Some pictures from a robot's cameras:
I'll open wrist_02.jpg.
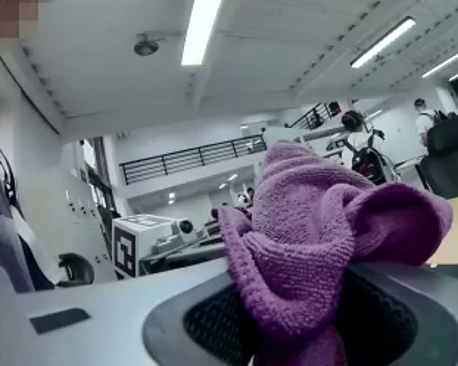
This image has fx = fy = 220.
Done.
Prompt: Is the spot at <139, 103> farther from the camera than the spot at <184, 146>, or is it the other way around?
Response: The spot at <184, 146>.

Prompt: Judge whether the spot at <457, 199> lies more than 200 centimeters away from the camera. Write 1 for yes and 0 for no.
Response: 0

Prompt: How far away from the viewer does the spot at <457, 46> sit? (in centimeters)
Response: 258 centimeters.

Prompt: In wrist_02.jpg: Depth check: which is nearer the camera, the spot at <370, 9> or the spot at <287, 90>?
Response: The spot at <370, 9>.

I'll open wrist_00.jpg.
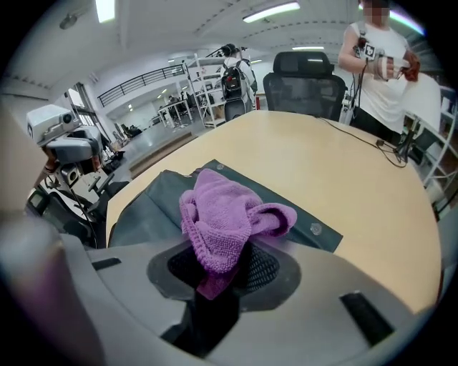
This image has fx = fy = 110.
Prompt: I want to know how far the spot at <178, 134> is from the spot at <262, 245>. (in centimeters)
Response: 355 centimeters.

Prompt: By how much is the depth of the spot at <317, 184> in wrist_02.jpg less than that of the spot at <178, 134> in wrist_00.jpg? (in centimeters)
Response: 283 centimeters.

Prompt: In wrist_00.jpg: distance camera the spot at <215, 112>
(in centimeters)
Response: 294 centimeters.

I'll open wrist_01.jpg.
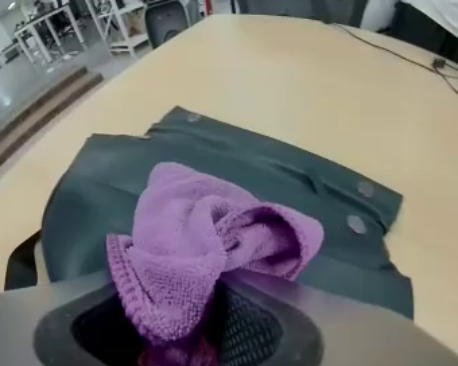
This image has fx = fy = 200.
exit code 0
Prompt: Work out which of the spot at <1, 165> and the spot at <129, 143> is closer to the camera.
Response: The spot at <129, 143>.

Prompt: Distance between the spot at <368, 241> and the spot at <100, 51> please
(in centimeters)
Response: 388 centimeters.

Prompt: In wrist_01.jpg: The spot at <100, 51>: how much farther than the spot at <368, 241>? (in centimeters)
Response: 235 centimeters.

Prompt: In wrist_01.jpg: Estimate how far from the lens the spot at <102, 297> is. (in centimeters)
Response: 6 centimeters.

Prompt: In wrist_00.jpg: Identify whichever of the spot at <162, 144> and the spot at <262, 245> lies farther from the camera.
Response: The spot at <162, 144>.

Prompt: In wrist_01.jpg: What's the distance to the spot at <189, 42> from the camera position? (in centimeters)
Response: 49 centimeters.

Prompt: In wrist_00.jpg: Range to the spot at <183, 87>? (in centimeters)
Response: 372 centimeters.

